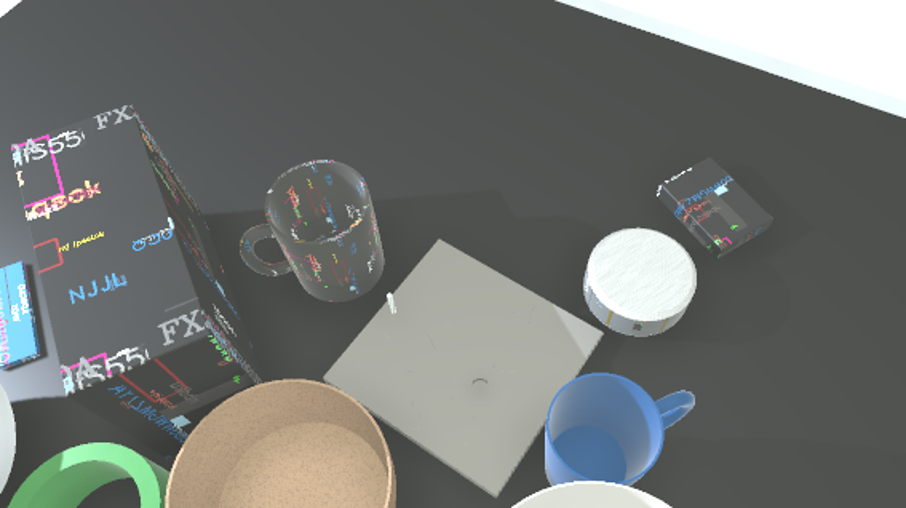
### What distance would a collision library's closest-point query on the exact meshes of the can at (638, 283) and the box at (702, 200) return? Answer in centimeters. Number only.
3.5

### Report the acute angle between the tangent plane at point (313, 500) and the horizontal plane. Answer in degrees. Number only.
0

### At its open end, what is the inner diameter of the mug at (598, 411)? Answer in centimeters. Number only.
6.8

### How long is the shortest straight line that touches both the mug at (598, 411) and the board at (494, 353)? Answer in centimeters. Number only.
1.1

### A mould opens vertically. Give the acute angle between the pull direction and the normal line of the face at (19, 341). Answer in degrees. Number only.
0

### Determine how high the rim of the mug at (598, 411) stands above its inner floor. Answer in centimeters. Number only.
8.6

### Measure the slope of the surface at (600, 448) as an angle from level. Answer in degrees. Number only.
0

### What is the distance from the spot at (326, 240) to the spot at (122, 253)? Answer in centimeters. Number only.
12.9

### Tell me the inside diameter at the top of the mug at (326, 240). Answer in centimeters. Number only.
7.1

